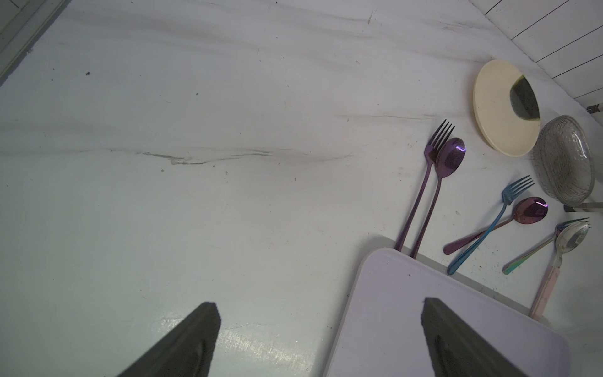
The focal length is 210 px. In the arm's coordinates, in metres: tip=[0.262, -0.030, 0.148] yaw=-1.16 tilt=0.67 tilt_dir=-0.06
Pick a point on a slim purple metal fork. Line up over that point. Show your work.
Slim purple metal fork: pixel (440, 136)
Going straight down, the gripper lands at: (262, 254)
Offset right in the picture ≈ 0.254 m
Offset up in the picture ≈ 0.143 m
Picture right, in the arm's axes = (cos(yaw), sin(yaw)) = (cos(-1.16), sin(-1.16)) = (0.399, -0.917)
Picture up, in the arm's axes = (-sin(yaw), cos(yaw)) = (0.917, 0.399)
Move = offset right × picture right + offset up × picture up = 0.254 × (0.399, -0.917) + 0.143 × (0.917, 0.399) = (0.232, -0.176) m
New position = tip + move = (0.262, -0.030) + (0.232, -0.176) = (0.494, -0.206) m
Length of the move = √(0.232² + (-0.176)²) = 0.291 m
Lined up before the move (within 0.02 m)? 0.291 ≥ 0.02, so no
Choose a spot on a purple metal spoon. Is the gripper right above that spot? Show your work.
Purple metal spoon: pixel (451, 155)
Going straight down, the gripper lands at: (262, 254)
Offset right in the picture ≈ 0.254 m
Offset up in the picture ≈ 0.114 m
Picture right, in the arm's axes = (cos(yaw), sin(yaw)) = (cos(-1.16), sin(-1.16)) = (0.399, -0.917)
Picture up, in the arm's axes = (-sin(yaw), cos(yaw)) = (0.917, 0.399)
Move = offset right × picture right + offset up × picture up = 0.254 × (0.399, -0.917) + 0.114 × (0.917, 0.399) = (0.206, -0.187) m
New position = tip + move = (0.262, -0.030) + (0.206, -0.187) = (0.468, -0.217) m
Length of the move = √(0.206² + (-0.187)²) = 0.278 m
Lined up (within 0.02 m)? 0.278 ≥ 0.02, so no
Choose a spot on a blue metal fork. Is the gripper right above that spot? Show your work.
Blue metal fork: pixel (513, 190)
Going straight down, the gripper lands at: (262, 254)
Offset right in the picture ≈ 0.408 m
Offset up in the picture ≈ 0.073 m
Picture right, in the arm's axes = (cos(yaw), sin(yaw)) = (cos(-1.16), sin(-1.16)) = (0.399, -0.917)
Picture up, in the arm's axes = (-sin(yaw), cos(yaw)) = (0.917, 0.399)
Move = offset right × picture right + offset up × picture up = 0.408 × (0.399, -0.917) + 0.073 × (0.917, 0.399) = (0.230, -0.345) m
New position = tip + move = (0.262, -0.030) + (0.230, -0.345) = (0.492, -0.375) m
Length of the move = √(0.230² + (-0.345)²) = 0.415 m
Lined up (within 0.02 m)? 0.415 ≥ 0.02, so no
